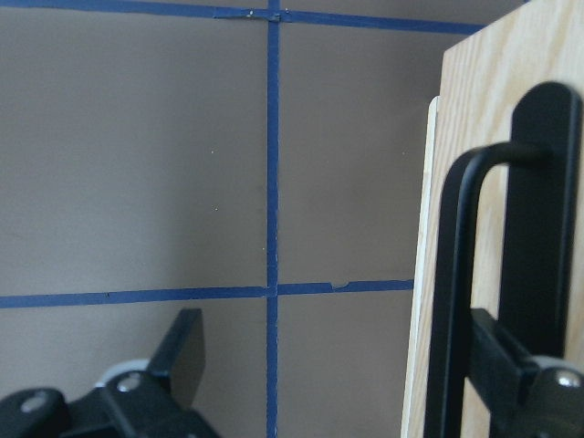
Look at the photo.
Q1. State the lateral offset of the bar near (456, 275) with respect to the gripper tips. Measure in metres. No need to be exact. Answer in a sentence.
A1. Centering the tool tip on the bar near (456, 275) calls for a sideways translation of 0.04 m right.

Q2. you need to point at the bar near (456, 275) - up or down in your camera picture? Answer in a sentence.
A2. Per the wrist feed, pointing the jaws at the bar near (456, 275) needs a move up.

